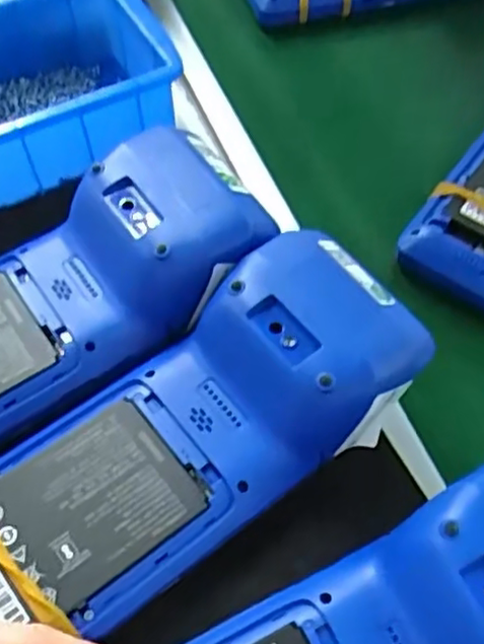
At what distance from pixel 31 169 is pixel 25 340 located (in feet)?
0.34

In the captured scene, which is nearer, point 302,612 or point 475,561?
point 475,561

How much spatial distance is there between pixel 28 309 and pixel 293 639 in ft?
0.57

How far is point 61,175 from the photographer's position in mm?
365

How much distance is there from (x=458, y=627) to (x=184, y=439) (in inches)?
4.73

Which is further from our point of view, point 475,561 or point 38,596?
point 38,596

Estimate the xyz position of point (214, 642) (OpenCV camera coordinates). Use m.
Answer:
(-0.010, 0.111, 0.231)

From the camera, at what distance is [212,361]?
11.00 inches

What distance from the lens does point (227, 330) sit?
0.27 meters

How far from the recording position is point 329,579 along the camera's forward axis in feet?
0.79

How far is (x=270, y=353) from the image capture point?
26.2 cm

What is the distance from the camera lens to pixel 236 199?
29.6cm

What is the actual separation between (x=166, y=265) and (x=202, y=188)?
39mm

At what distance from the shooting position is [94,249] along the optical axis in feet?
0.99

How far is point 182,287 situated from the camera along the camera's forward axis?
28.7 centimetres

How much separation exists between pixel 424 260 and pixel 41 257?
18.3cm

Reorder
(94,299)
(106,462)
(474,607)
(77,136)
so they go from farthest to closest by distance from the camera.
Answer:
(77,136) → (94,299) → (106,462) → (474,607)

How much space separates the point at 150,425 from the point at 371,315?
0.318 feet

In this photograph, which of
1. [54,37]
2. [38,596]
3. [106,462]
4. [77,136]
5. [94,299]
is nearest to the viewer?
[38,596]

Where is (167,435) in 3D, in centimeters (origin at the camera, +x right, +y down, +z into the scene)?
(-2.9, 4.5, 26.7)

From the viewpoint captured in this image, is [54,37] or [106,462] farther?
[54,37]

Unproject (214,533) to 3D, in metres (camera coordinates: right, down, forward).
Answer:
(-0.010, 0.080, 0.253)

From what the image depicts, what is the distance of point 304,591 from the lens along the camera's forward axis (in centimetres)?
23.9
